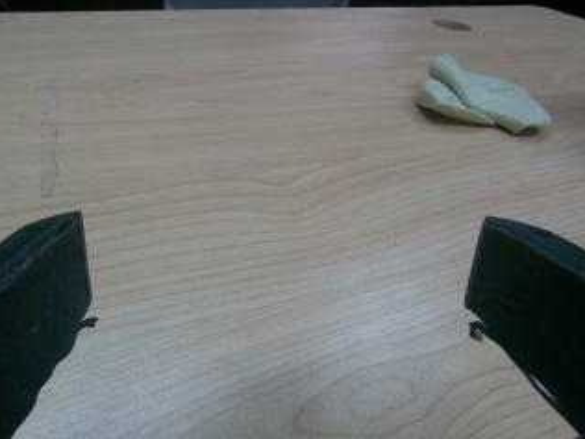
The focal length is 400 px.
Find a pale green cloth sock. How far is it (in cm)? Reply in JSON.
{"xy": [478, 99], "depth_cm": 29.6}
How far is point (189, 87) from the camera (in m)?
0.319
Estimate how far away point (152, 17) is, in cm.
47.2
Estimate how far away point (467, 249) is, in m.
0.193
